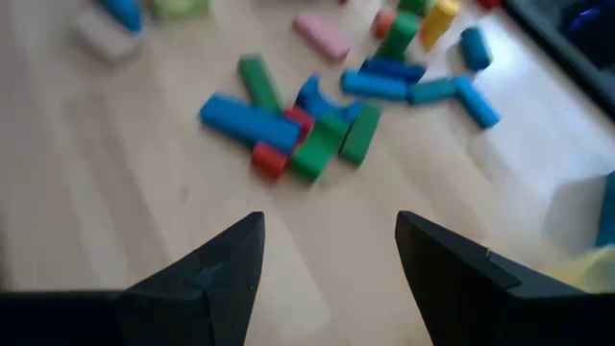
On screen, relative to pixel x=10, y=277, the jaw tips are higher.
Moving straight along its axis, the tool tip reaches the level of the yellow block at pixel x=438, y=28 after 0.344 meters.
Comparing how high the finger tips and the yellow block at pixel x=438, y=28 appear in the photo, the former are lower.
